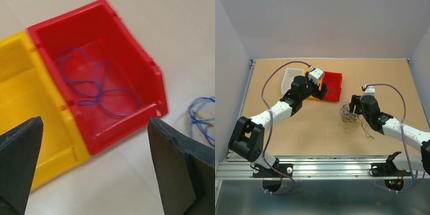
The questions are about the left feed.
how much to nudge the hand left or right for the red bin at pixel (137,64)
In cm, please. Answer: right 5.2 cm
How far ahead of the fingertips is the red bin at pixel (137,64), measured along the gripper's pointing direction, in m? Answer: 0.146 m
